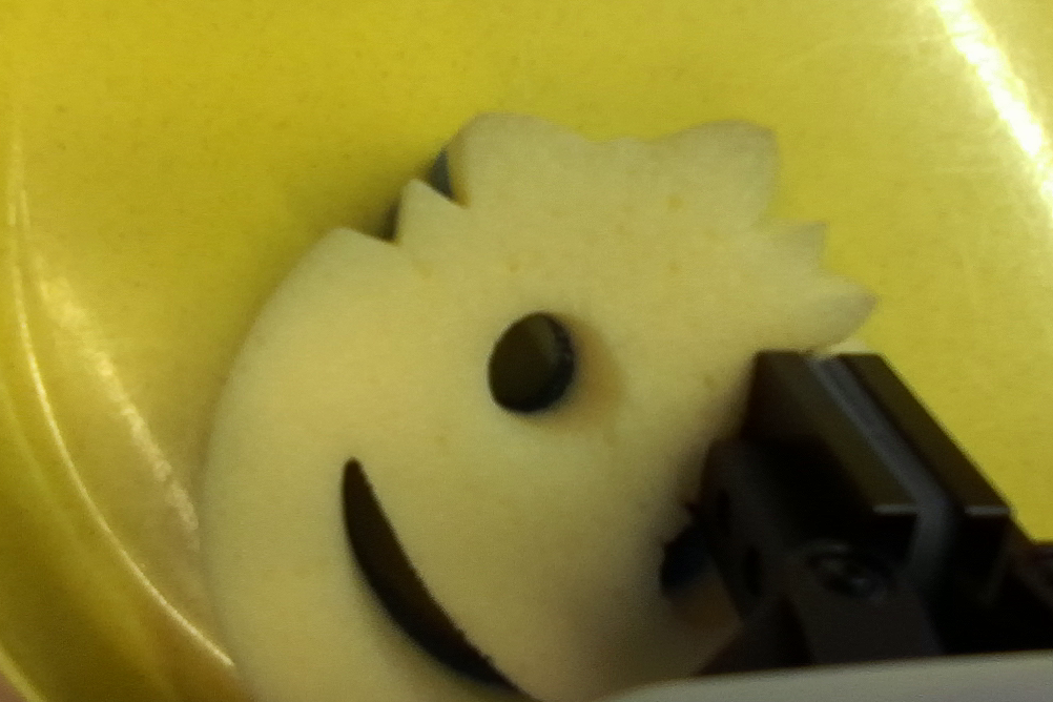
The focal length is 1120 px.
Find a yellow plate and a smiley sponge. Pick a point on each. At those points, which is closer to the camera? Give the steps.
Yellow plate: at (243, 21), depth ≈ 17.6 cm
Smiley sponge: at (474, 508), depth ≈ 15.4 cm
Depths: 15.4 < 17.6
Closer: smiley sponge
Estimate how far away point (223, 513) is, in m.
0.16
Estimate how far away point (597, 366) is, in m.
0.15
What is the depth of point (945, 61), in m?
0.18
